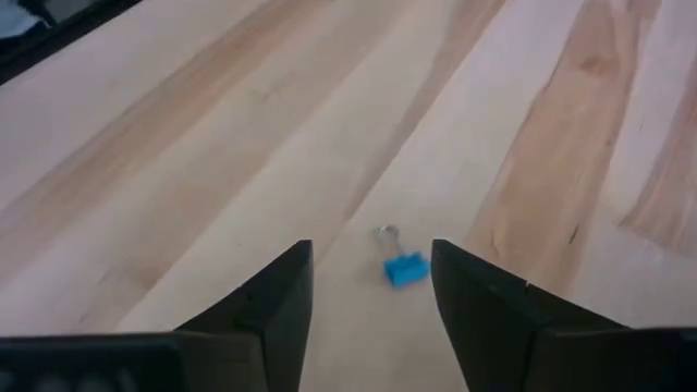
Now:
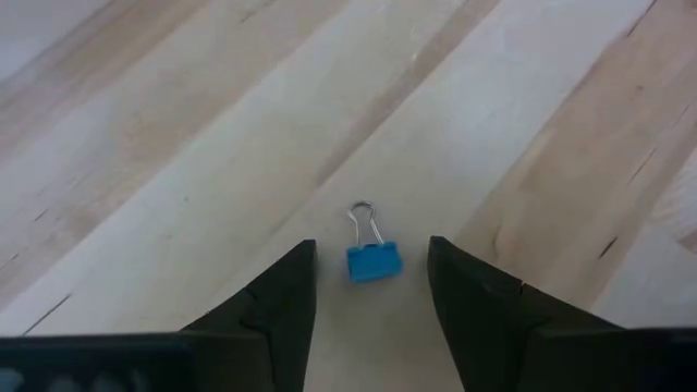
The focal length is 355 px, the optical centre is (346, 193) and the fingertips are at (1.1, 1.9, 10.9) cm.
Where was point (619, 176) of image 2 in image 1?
[567, 184]
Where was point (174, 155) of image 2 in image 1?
[223, 209]
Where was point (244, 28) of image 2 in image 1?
[265, 106]
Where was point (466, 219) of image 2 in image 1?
[468, 227]
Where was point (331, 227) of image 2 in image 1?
[366, 247]
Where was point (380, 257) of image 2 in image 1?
[410, 265]
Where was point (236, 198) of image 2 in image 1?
[284, 236]
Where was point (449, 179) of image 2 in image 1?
[448, 201]
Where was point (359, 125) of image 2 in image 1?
[371, 170]
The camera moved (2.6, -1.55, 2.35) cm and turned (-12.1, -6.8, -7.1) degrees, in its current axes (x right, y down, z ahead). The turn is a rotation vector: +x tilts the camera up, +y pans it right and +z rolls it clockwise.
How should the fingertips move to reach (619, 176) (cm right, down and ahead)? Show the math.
Same point in image 1: (567, 184)
Lens distortion: small
Corrected for the turn = (567, 184) rotated by (12.1, 6.8, 7.1) degrees = (640, 137)
Disparity in y = 137 − 176 = -39 px
Pixels from centre = 137 − 193 = -56 px
Depth = (focal length × move down − pixels from centre × move ahead) / disparity = (355 × (-1.55) − (-56) × 2.35) / (-39) = (-550.25 − (-131.6)) / (-39) = -418.65 / (-39) = 10.7 cm
Right of the camera ≈ 8.4 cm
Down from the camera ≈ -0.5 cm
Offset = (right, down, depth) − fingertips = (8.4, -0.5, 10.7) − (1.1, 1.9, 10.9) = (7.3, -2.4, -0.2) cm
Between the fingers? no
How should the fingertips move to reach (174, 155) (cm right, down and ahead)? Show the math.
Same point in image 1: (223, 209)
Lens distortion: small
Corrected for the turn = (223, 209) rotated by (12.1, 6.8, 7.1) degrees = (271, 122)
Disparity in x = 271 − 174 = 97 px
Pixels from centre = 271 − 346 = -75 px
Depth = (focal length × move right − pixels from centre × move ahead) / disparity = (355 × 2.6 − (-75) × 2.35) / 97 = (923 − (-176.25)) / 97 = 1099.25 / 97 = 11.3 cm
Right of the camera = (x − centre x) × depth / focal length = (174 − 346) × 11.3 / 355 = -5.5 cm
Down from the camera = (y − centre y) × depth / focal length = (155 − 193) × 11.3 / 355 = -1.2 cm
Offset = (right, down, depth) − fingertips = (-5.5, -1.2, 11.3) − (1.1, 1.9, 10.9) = (-6.6, -3.1, 0.4) cm
Between the fingers? no
